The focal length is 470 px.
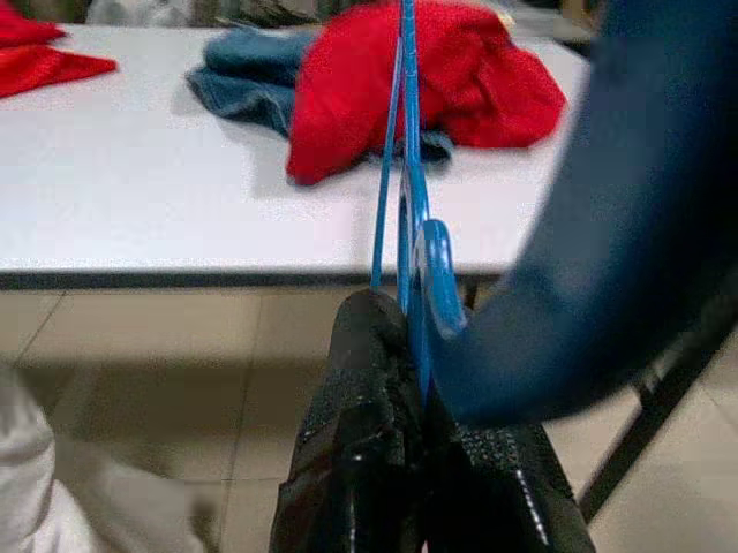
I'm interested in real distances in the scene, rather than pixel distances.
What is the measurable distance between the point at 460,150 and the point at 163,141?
0.28 m

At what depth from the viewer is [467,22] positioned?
41.4 centimetres

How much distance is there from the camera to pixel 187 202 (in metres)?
0.35

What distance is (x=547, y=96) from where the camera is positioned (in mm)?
479

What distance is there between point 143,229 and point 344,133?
0.16m

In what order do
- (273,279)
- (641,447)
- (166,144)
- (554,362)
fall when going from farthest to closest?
(641,447), (166,144), (273,279), (554,362)

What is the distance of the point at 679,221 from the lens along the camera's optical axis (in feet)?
0.13

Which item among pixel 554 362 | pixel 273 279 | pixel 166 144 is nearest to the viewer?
pixel 554 362

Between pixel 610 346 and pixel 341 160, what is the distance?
347mm

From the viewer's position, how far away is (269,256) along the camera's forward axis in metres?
0.31

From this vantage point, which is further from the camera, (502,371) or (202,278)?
(202,278)

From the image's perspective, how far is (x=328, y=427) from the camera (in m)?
0.06

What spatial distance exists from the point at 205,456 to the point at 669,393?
82.3 centimetres

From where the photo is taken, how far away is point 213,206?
1.148 feet

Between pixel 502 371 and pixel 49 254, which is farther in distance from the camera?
pixel 49 254

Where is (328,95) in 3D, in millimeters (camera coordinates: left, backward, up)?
(32, -381, 142)

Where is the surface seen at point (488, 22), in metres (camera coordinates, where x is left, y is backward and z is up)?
(-0.110, -0.428, 0.227)

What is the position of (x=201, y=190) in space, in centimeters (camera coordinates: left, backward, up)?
(13.0, -36.6, 6.2)

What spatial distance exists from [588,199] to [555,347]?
0.60 inches

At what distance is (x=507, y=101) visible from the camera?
0.46 metres

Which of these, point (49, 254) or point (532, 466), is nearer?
point (532, 466)

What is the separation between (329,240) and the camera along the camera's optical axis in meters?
0.33
